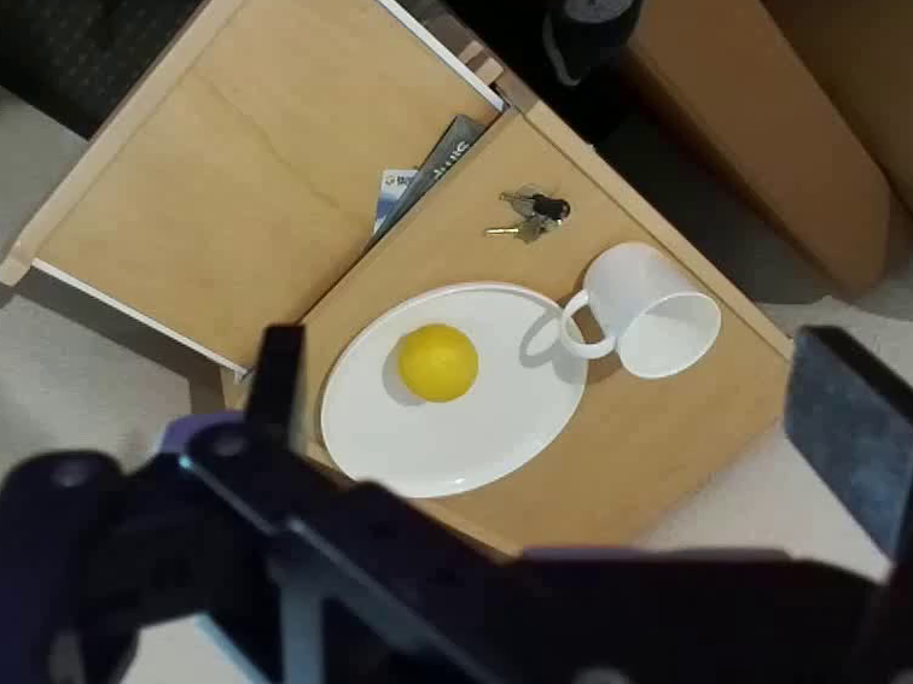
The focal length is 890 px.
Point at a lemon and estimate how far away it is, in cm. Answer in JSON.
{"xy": [436, 361], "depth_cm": 78.0}
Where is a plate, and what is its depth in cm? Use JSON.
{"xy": [496, 425], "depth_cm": 88.2}
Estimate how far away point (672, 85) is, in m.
0.822
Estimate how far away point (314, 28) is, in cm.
66.9
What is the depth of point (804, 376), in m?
0.156
